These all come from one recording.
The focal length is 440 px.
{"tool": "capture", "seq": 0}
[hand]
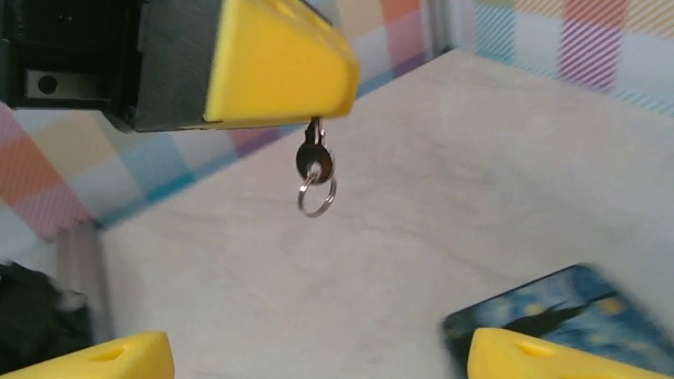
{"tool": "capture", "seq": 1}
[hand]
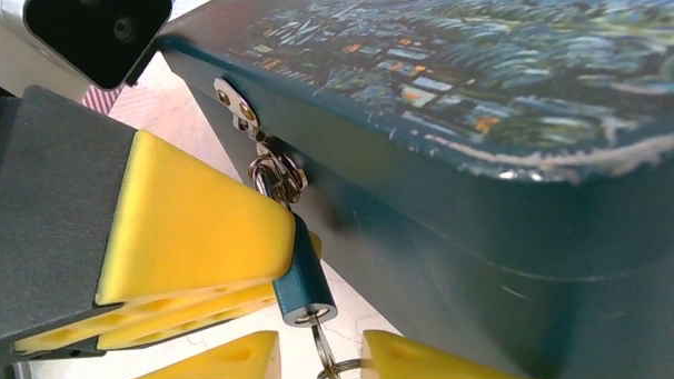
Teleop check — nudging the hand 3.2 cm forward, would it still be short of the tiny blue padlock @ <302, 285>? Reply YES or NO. NO
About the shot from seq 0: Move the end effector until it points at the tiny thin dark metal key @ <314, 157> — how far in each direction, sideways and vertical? 0.1 cm to the left and 2.3 cm up
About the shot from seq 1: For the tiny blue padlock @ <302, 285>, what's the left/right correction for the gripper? 0.4 cm to the left
